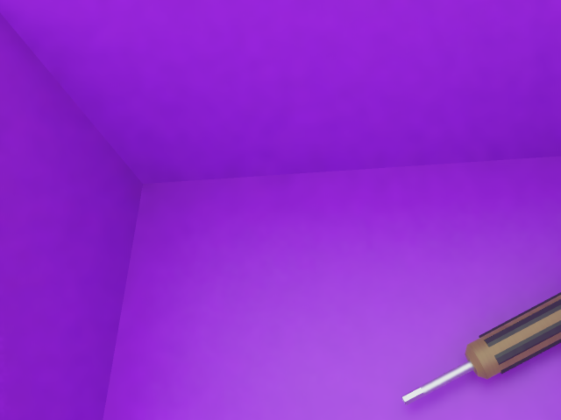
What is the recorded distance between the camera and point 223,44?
1.114ft

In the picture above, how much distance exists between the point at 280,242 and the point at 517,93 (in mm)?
149

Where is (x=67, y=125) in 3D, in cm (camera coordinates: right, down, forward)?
(-10.8, -4.3, 38.1)

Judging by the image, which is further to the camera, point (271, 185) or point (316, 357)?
point (271, 185)

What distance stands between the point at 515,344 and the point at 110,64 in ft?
0.758

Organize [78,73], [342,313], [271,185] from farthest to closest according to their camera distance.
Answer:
[271,185] → [342,313] → [78,73]

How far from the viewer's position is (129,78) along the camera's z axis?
367 millimetres

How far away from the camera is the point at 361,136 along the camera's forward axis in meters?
0.400

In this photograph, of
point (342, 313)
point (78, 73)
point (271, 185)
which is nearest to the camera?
point (78, 73)

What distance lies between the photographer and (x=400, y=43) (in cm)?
33.1

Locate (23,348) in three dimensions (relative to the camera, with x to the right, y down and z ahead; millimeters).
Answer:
(-114, 62, 334)

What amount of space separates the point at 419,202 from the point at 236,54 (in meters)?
0.135

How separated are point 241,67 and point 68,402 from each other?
0.183 m

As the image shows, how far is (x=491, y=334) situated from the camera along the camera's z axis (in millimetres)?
354

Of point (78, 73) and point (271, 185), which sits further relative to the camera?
point (271, 185)

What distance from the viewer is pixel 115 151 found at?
1.413 feet

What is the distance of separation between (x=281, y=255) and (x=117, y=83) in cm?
12.9

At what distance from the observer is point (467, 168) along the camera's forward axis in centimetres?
41.5

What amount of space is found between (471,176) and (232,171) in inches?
5.36

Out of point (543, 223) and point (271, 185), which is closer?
point (543, 223)

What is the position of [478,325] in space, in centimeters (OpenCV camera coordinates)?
(9.8, 5.8, 37.4)

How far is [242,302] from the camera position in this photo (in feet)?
1.350

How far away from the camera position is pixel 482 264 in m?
0.388
